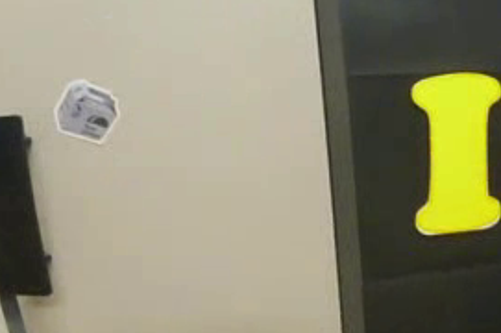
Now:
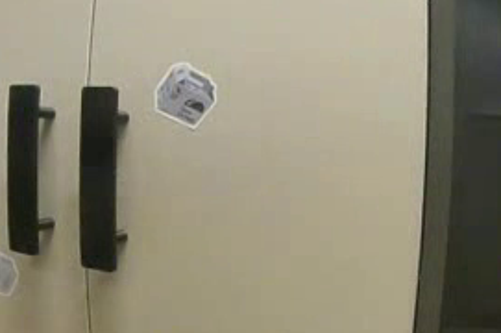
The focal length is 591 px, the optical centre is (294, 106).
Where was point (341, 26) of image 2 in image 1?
[233, 32]
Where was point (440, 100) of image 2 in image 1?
[335, 94]
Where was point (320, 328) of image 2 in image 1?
[256, 313]
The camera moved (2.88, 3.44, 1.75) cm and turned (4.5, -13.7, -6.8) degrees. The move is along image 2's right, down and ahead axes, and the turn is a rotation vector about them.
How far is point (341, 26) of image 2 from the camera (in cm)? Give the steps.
Same point in image 1: (233, 32)
Lens distortion: too large to triangulate
Depth by eye ≈ 38.6 cm
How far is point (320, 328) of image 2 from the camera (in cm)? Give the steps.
Same point in image 1: (256, 313)
Lens distortion: too large to triangulate
Depth by eye ≈ 37.9 cm
